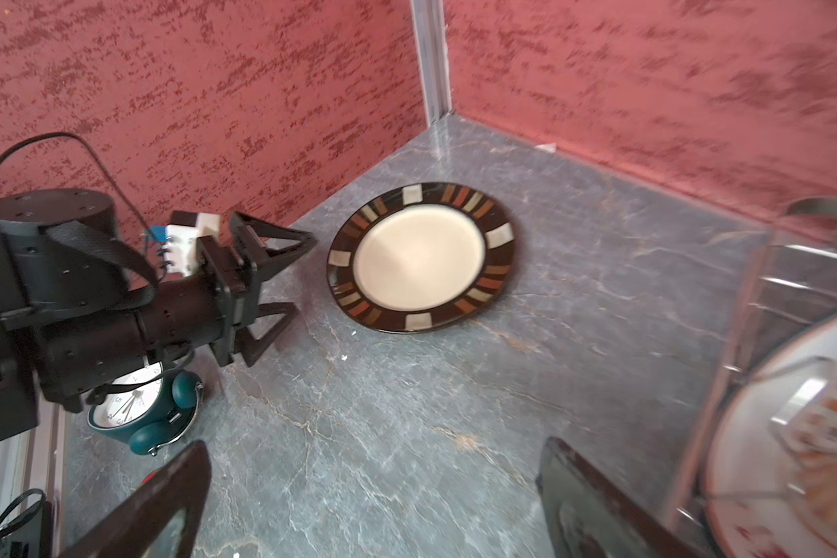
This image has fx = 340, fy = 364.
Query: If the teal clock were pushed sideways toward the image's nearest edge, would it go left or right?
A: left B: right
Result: A
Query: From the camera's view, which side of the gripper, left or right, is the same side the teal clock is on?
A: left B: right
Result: A
